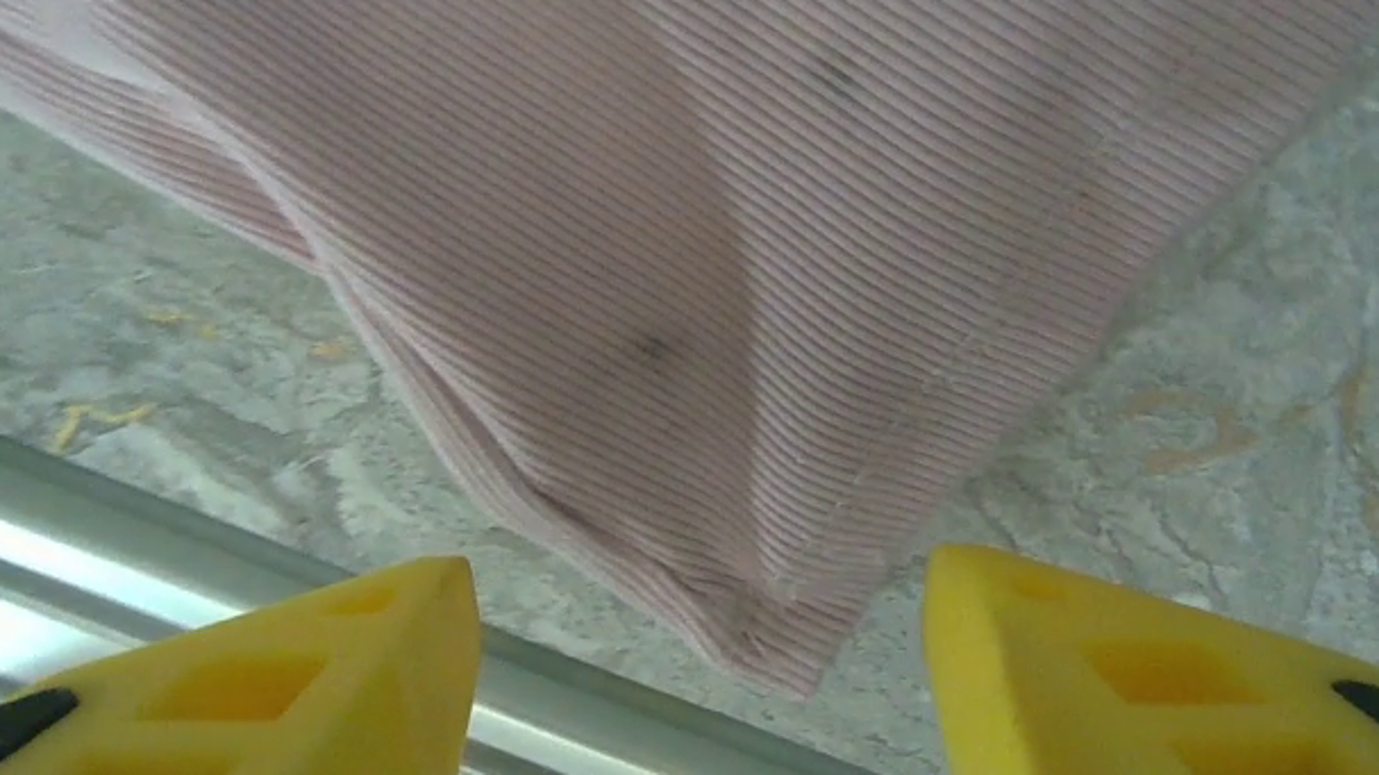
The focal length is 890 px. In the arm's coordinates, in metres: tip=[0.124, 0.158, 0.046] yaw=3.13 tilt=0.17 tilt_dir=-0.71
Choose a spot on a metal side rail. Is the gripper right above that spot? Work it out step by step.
Metal side rail: at (85, 569)
Where the gripper would land: (731, 424)
Gap right in the image ≈ -0.113 m
Gap up in the image ≈ -0.034 m
Image right, in the arm's axes = (cos(yaw), sin(yaw)) = (cos(3.13), sin(3.13)) = (-1.000, 0.012)
Image up, in the arm's axes = (-sin(yaw), cos(yaw)) = (-0.012, -1.000)
Move = gap right * image right + gap up * image up = -0.113 * (-1.000, 0.012) + (-0.034) * (-0.012, -1.000) = (0.113, 0.033) m
Goal = tip + move = (0.124, 0.158) + (0.113, 0.033) = (0.237, 0.191) m
Length of the move = sqrt(0.113^2 + 0.033^2) = 0.118 m
Lined up (within 0.02 m)? 0.118 >= 0.02, so no
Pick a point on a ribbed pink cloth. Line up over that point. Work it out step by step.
Ribbed pink cloth: at (730, 92)
Where the gripper would land: (731, 424)
Gap right in the image ≈ -0.001 m
Gap up in the image ≈ 0.048 m
Image right, in the arm's axes = (cos(yaw), sin(yaw)) = (cos(3.13), sin(3.13)) = (-1.000, 0.012)
Image up, in the arm's axes = (-sin(yaw), cos(yaw)) = (-0.012, -1.000)
Move = gap right * image right + gap up * image up = -0.001 * (-1.000, 0.012) + 0.048 * (-0.012, -1.000) = (0.000, -0.048) m
Goal = tip + move = (0.124, 0.158) + (0.000, -0.048) = (0.124, 0.110) m
Length of the move = sqrt(0.000^2 + (-0.048)^2) = 0.048 m
Lined up before moving (within 0.02 m)? 0.048 >= 0.02, so no
